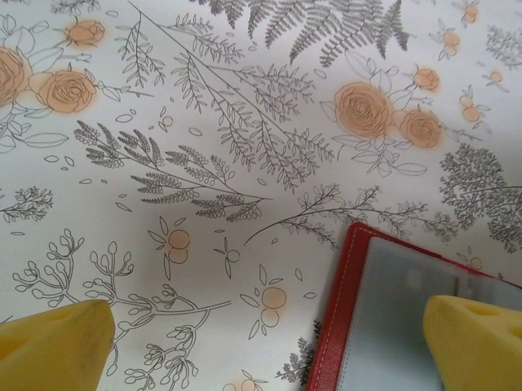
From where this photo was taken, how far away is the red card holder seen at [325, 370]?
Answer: 15.4cm.
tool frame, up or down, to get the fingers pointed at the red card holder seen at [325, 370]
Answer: Down.
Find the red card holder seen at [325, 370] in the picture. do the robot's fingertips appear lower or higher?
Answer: Higher.
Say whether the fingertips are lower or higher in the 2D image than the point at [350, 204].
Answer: Lower.
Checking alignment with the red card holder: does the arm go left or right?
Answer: Right.
